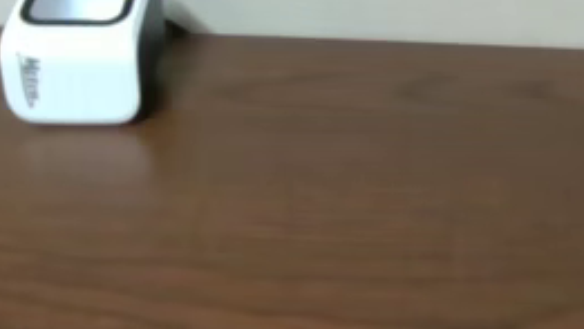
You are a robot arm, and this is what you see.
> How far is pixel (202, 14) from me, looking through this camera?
632 mm
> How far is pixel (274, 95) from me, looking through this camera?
536 mm
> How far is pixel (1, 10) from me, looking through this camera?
657 mm
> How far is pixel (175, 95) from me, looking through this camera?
540 mm
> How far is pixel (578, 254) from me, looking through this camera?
369 mm
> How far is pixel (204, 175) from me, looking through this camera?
448 mm
